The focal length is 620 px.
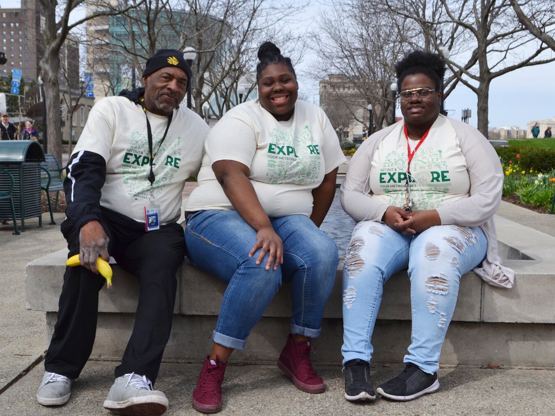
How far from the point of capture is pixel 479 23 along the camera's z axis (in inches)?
748

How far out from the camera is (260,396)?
2.89 meters

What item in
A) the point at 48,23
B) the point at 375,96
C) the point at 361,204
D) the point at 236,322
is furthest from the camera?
the point at 375,96

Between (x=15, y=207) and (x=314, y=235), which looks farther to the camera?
(x=15, y=207)

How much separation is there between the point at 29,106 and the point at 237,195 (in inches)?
1332

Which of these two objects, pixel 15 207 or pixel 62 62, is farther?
pixel 62 62

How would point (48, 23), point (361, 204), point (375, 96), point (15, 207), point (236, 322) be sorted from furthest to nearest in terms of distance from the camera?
point (375, 96), point (48, 23), point (15, 207), point (361, 204), point (236, 322)

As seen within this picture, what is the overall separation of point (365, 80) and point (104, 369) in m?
30.8

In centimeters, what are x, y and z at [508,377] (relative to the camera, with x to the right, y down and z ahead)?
(115, 85, 309)

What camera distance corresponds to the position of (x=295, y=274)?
2.94 m

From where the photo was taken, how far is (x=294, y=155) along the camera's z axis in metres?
3.19

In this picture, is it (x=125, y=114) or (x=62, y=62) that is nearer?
(x=125, y=114)

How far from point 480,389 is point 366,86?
101 ft

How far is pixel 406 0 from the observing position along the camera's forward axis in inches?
776

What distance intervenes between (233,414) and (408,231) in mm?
1230

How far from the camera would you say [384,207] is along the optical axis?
10.6 ft

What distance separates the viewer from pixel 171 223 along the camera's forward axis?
10.7 ft

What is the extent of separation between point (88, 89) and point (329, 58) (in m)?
19.3

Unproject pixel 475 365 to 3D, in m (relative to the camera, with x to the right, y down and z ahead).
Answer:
(1.04, 0.83, 3.26)

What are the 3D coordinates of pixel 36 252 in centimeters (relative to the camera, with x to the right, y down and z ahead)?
(-253, 46, 653)

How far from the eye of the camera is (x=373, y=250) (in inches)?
118

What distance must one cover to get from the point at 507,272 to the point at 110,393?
1.95 metres

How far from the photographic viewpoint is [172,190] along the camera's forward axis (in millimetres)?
3280
